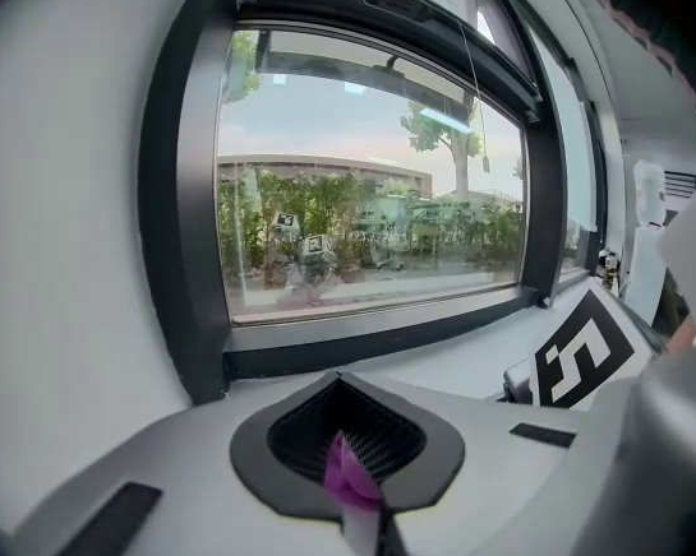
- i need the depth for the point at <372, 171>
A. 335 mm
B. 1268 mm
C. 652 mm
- A
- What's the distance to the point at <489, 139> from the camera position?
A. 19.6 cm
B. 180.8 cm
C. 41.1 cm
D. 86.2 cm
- C
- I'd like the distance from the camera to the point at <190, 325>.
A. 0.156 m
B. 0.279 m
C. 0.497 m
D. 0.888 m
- A
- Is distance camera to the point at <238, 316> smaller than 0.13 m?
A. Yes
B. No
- B
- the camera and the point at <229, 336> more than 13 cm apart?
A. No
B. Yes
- B
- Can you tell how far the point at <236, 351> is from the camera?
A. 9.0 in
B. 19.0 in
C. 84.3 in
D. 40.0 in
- A
